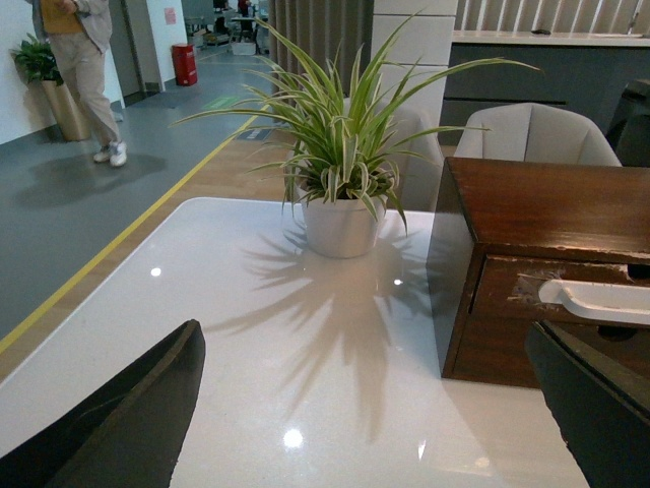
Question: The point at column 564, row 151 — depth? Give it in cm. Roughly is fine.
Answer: Around 111 cm.

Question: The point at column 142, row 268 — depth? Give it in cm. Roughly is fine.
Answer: Around 72 cm.

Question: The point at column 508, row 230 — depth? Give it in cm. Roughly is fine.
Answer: Around 42 cm.

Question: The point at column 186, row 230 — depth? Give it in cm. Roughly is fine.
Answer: Around 84 cm.

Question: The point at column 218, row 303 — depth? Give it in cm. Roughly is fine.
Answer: Around 64 cm.

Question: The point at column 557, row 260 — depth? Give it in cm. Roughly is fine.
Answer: Around 40 cm.

